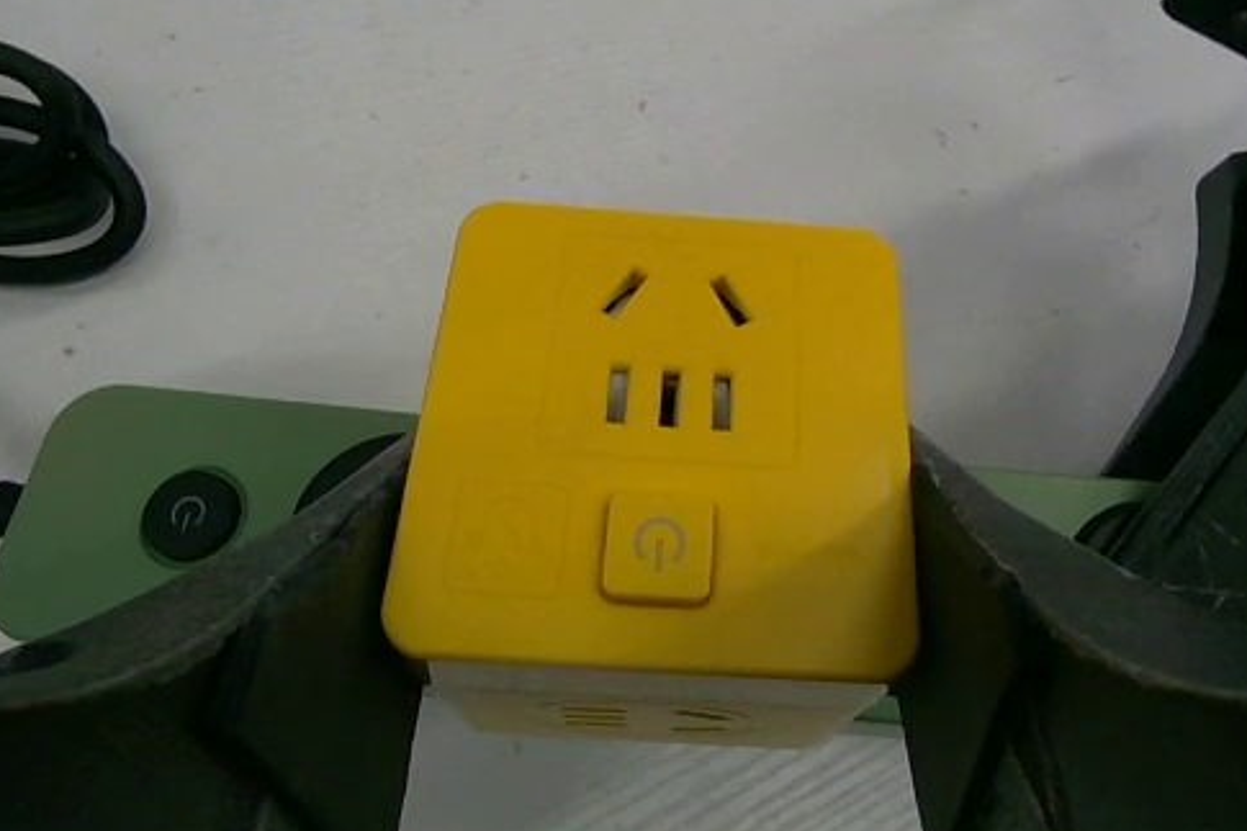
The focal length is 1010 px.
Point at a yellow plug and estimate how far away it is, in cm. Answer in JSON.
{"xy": [654, 544], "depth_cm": 10.7}
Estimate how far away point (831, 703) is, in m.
0.12
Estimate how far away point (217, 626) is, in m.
0.08
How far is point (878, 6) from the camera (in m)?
0.35
